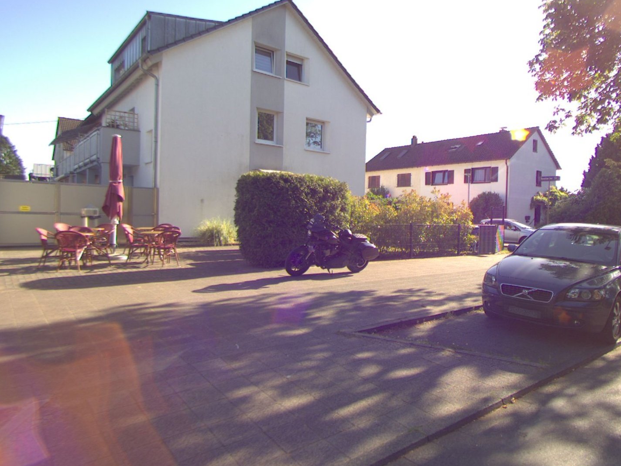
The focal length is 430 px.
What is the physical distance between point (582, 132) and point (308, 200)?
8411 mm

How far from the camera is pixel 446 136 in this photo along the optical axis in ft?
140

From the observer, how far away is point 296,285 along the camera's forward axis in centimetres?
798

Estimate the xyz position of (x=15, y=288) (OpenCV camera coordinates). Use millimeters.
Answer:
(-4753, 858, 7433)

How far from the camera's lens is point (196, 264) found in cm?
1033

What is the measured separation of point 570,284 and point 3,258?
38.1 feet

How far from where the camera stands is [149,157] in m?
17.3

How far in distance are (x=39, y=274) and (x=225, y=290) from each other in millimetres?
3863

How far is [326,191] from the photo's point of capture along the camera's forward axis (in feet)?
36.2

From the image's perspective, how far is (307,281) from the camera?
8449 mm

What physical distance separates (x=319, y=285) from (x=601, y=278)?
14.7ft

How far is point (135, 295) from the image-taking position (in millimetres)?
6971

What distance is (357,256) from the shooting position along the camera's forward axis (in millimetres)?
9914

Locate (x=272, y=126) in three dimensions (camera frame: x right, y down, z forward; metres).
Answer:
(-1.65, -4.52, 19.24)

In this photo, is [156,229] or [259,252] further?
[156,229]

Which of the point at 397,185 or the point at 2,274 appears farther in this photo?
the point at 397,185

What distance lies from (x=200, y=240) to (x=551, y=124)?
39.9 ft

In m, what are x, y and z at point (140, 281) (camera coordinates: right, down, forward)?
(-3.03, 0.84, 8.09)

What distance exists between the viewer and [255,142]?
17840 millimetres

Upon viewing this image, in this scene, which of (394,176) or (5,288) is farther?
(394,176)

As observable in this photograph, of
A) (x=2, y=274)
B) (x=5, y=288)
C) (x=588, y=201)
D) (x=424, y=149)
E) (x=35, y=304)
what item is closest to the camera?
(x=35, y=304)

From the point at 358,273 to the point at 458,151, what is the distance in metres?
32.0

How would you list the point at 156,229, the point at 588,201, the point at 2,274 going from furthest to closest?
the point at 588,201 > the point at 156,229 > the point at 2,274
